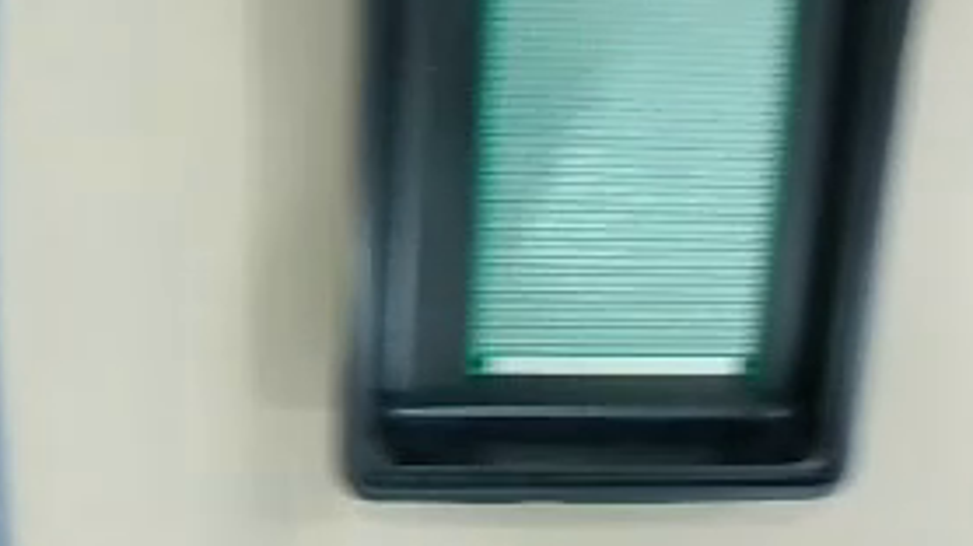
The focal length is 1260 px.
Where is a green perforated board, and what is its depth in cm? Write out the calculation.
Position in the image: (631, 117)
Edges: (478, 151), (783, 162)
Apparent span = sqrt((783 - 478)^2 + (162 - 151)^2) = 305 px
Physical span ≈ 8.1 cm
Distance from the camera = focal length * physical span / apparent span = 1260 * 8.1 / 305 = 33.5 cm
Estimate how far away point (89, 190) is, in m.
0.328
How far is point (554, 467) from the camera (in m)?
0.330
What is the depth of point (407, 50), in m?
0.315
